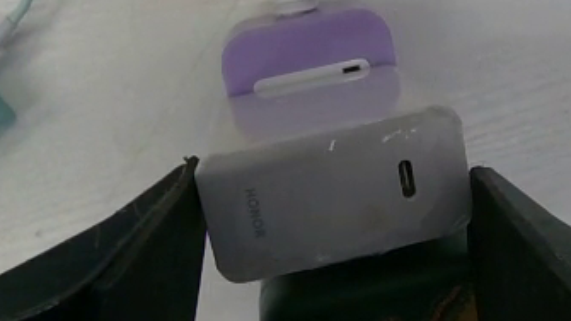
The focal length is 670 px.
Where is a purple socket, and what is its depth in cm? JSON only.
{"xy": [307, 62], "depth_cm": 18.5}
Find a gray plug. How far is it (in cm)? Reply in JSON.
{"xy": [331, 204], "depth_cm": 13.2}
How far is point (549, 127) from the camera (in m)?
0.231
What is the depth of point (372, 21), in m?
0.184
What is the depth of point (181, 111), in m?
0.229
